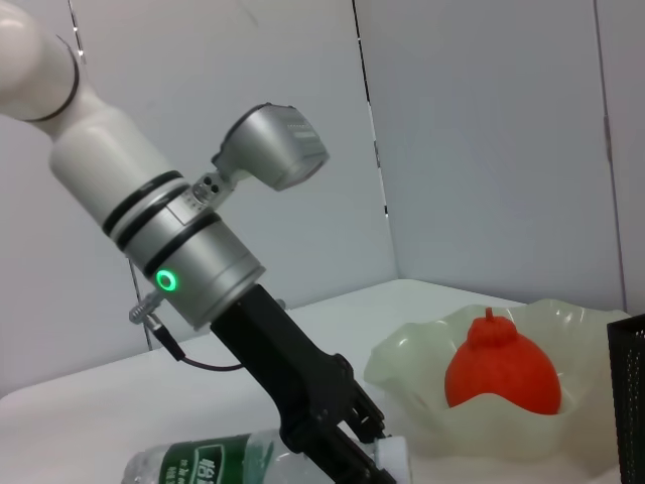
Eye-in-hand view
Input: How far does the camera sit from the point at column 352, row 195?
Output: That's 95.4 cm.
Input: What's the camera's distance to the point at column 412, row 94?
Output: That's 86.2 cm.
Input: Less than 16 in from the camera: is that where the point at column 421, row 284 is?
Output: No.
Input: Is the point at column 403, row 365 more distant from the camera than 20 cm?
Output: Yes.
